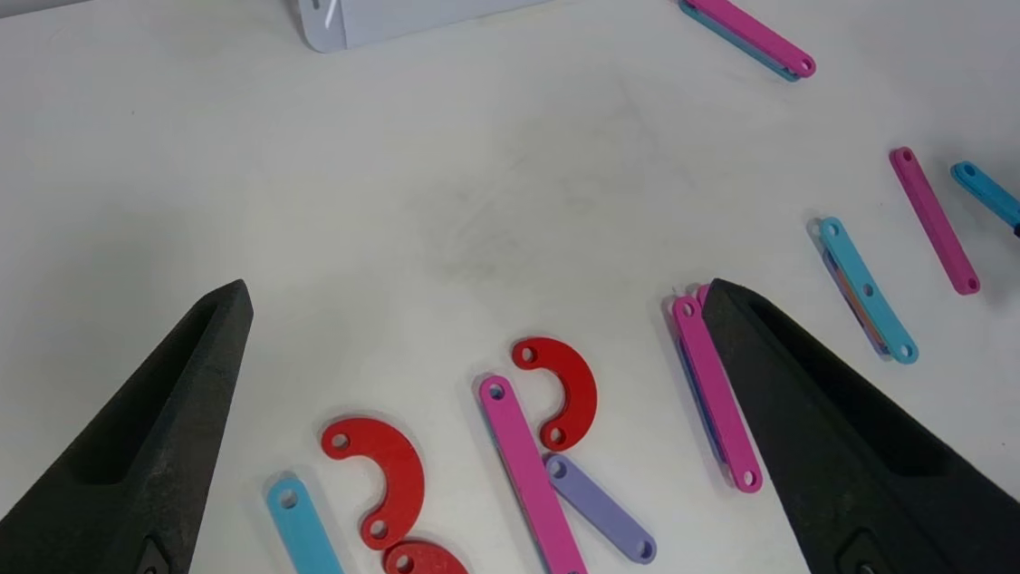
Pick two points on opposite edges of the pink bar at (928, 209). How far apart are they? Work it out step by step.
Real size ≈ 12.7 cm
Opposite edges: (896, 148), (971, 293)
Size in the image = √((971 - 896)² + (293 - 148)²) = 163 px
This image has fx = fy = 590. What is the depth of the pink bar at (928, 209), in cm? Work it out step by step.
Distance = focal length · real size / size in the image = 590 · 12.7 / 163 = 46.0 cm
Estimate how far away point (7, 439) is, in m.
0.281
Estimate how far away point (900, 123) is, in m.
0.481
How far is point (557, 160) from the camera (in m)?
0.391
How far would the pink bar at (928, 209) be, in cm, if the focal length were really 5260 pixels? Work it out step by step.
Distance = focal length · real size / size in the image = 5260 · 12.7 / 163 = 409.8 cm
